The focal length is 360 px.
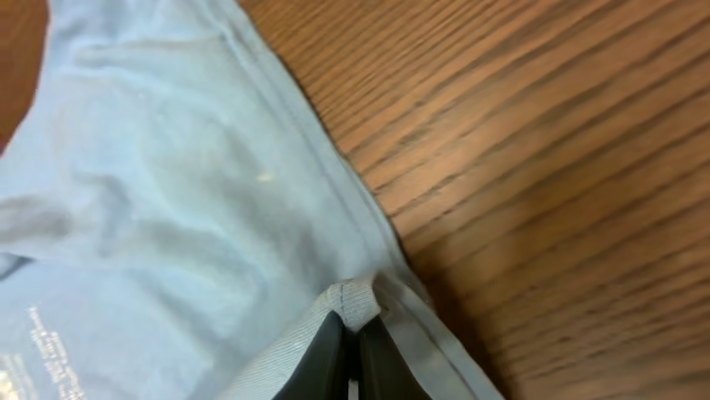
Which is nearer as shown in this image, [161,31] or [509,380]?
[509,380]

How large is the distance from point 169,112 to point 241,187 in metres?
0.056

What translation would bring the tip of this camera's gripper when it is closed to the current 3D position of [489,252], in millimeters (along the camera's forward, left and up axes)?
(42, -53, 14)

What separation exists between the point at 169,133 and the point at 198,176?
1.11 inches

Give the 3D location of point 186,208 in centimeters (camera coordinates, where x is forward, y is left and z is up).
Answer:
(18.1, 8.3, -0.5)

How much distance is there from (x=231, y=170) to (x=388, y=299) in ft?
0.312

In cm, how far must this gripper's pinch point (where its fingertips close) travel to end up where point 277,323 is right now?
8.6

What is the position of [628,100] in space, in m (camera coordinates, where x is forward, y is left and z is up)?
(0.119, -0.092, 0.033)

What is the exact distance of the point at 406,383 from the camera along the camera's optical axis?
0.058 metres

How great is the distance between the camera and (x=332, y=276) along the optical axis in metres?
0.160

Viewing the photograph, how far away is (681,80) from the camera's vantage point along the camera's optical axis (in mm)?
114

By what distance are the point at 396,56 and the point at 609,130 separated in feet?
0.267

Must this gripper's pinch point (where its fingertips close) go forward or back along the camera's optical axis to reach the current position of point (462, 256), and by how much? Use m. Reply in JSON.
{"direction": "forward", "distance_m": 0.046}

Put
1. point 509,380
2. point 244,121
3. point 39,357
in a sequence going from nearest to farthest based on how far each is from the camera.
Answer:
1. point 509,380
2. point 244,121
3. point 39,357

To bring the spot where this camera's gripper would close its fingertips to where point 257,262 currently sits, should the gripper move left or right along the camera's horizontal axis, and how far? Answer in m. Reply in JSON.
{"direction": "left", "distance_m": 0.044}

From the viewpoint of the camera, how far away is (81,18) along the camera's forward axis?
194 mm

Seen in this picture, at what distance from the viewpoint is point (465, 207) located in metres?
0.139

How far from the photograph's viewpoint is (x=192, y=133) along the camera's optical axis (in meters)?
0.179

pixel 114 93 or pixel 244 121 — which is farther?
pixel 114 93

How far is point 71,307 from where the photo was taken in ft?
0.726

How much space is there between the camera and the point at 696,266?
0.378ft

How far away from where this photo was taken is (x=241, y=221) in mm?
171

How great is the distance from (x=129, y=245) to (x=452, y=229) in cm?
16.8

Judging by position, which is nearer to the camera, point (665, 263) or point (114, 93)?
point (665, 263)

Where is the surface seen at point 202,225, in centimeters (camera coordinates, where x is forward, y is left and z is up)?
(17.9, 7.5, -1.3)

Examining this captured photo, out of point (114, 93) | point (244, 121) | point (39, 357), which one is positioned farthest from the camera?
point (39, 357)

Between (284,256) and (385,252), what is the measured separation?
1.86 inches
